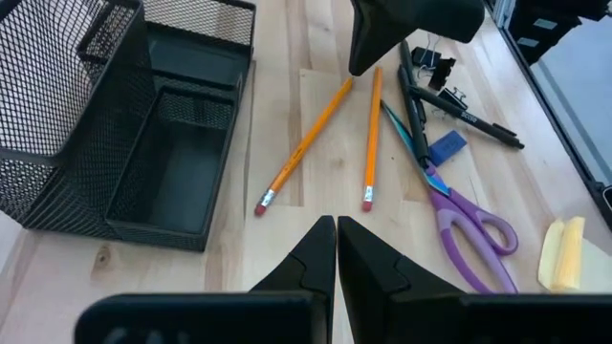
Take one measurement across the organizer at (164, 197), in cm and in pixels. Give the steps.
Physical size ≈ 11.3 cm
Opposite edges: (152, 244), (189, 90)
Size in the image = √((189 − 152)² + (244 − 90)²) = 158 px
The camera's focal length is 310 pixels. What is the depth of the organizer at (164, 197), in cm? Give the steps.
Distance = focal length × physical size / size in the image = 310 × 11.3 / 158 = 22.2 cm
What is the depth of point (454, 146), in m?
0.304
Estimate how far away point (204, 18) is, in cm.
31.0
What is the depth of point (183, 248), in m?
0.201
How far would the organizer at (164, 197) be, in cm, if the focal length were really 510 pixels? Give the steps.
Distance = focal length × physical size / size in the image = 510 × 11.3 / 158 = 36.5 cm
